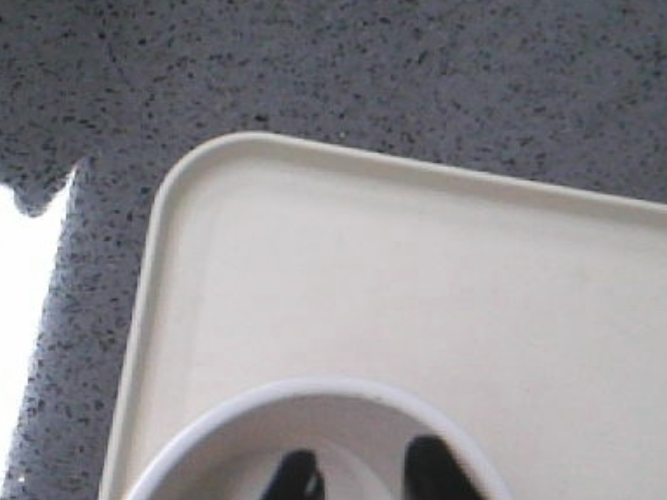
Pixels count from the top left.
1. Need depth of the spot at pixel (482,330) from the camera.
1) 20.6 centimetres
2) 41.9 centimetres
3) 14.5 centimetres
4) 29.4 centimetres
4)
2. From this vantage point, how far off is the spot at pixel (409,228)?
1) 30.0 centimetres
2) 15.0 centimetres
1)
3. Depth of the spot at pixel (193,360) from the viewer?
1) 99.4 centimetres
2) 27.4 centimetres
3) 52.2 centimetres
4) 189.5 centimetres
2)
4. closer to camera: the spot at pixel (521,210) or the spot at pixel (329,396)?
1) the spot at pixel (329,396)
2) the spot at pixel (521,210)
1)
